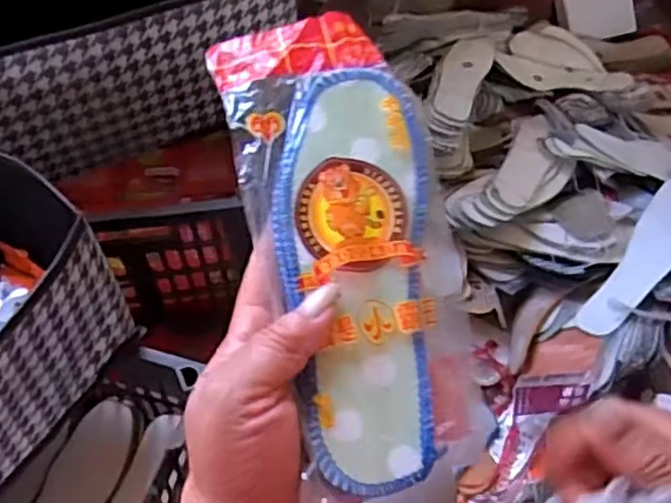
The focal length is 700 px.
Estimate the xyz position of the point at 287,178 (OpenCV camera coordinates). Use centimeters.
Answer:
(-2.0, -3.1, 29.8)

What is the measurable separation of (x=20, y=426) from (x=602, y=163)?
799 mm

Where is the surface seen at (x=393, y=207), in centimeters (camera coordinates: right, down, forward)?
(2.5, -1.9, 29.8)

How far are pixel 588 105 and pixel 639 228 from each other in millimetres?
263

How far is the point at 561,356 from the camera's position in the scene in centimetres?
86.0

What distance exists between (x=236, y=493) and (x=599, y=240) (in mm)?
763

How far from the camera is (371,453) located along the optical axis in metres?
0.274

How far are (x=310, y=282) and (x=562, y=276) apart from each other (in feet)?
2.270

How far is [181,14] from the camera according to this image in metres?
0.732

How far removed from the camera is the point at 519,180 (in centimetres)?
95.1

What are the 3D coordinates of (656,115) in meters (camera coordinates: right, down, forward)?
(0.521, -0.220, 1.127)

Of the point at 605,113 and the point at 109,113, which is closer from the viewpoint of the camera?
the point at 109,113

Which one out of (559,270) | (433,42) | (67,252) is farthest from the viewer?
(433,42)

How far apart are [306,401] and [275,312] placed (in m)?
0.039

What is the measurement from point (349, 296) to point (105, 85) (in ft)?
1.801

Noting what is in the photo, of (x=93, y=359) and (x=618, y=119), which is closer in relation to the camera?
(x=93, y=359)

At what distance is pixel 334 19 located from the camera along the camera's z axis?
1.059 feet

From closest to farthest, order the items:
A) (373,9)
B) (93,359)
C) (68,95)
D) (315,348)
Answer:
(315,348), (93,359), (68,95), (373,9)

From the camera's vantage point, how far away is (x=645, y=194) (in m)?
0.986

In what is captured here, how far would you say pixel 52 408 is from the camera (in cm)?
59.9

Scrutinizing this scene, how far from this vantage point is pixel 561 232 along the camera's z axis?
933mm

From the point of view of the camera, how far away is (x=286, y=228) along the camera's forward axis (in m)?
0.294

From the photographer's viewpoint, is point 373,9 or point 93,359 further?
point 373,9
